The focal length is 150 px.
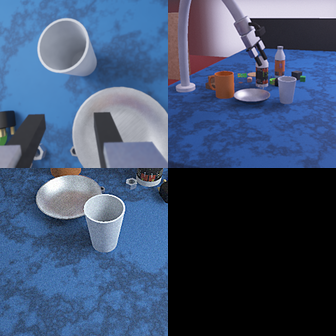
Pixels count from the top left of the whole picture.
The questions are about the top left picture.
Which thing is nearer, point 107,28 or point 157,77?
point 157,77

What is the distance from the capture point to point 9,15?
365mm

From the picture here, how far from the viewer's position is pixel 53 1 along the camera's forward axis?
0.33 meters

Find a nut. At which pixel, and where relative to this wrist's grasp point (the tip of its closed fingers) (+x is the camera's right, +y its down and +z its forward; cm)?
(72, 152), offset (-0.9, 9.6, 15.9)

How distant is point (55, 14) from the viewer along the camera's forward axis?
327mm

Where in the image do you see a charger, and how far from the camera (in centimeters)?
(3, 121), 29.1 centimeters

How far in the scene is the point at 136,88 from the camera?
26.3cm

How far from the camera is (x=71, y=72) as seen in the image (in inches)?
8.50

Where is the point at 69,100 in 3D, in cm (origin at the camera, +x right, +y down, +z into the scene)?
(-2.8, 3.2, 29.6)

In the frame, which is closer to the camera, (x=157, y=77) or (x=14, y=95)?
(x=157, y=77)

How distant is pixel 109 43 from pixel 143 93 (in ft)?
0.37

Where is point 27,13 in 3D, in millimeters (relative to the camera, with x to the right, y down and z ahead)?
(-132, -164, 350)

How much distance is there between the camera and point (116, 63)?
27.7cm

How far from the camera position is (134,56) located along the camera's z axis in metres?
0.27

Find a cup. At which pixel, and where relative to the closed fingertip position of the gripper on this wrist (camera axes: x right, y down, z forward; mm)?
(67, 48), offset (-19, -90, 151)

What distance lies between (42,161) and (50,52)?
212 mm

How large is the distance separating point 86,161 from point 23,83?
0.671 ft

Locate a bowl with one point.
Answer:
(129,120)

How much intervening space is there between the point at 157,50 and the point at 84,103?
0.15 meters

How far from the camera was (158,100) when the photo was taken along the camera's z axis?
251 millimetres
